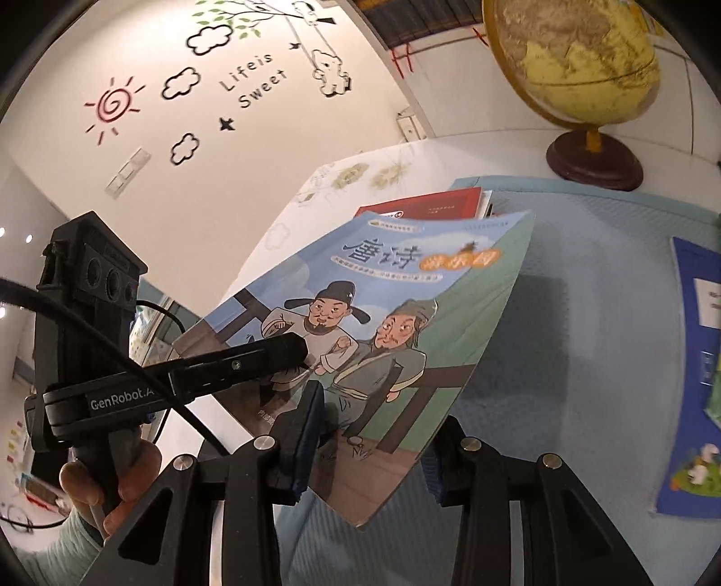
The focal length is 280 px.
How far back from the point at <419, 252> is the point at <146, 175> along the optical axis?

66.5 centimetres

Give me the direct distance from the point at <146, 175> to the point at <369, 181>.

113.7 centimetres

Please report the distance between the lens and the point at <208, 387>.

10.6 centimetres

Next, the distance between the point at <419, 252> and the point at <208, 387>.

13.9 centimetres

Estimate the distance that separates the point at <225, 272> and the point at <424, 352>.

138.2 centimetres

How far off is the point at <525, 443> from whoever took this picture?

14.2 centimetres

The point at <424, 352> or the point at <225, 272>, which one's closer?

the point at <424, 352>

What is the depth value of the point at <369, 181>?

44.2 centimetres

